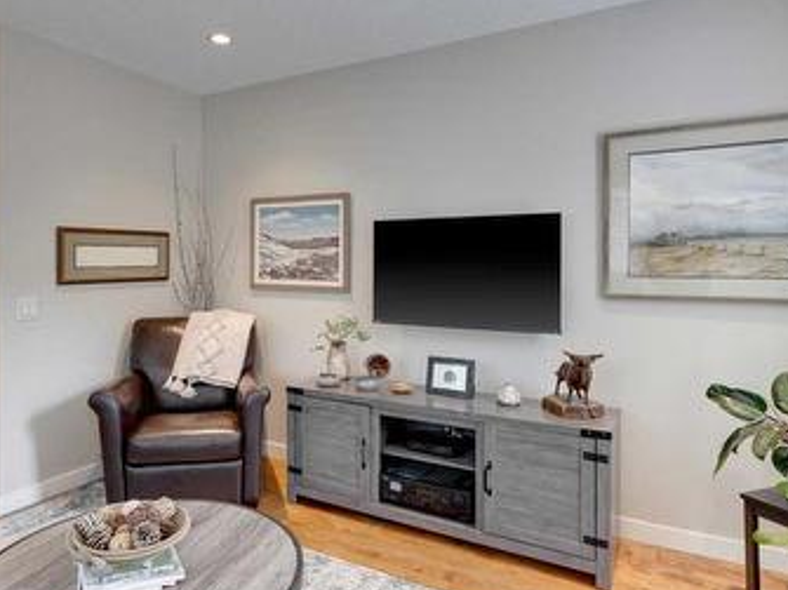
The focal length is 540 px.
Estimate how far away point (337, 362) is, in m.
3.05
